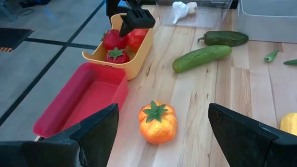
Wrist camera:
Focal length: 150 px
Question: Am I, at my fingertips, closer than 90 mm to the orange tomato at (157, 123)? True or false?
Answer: false

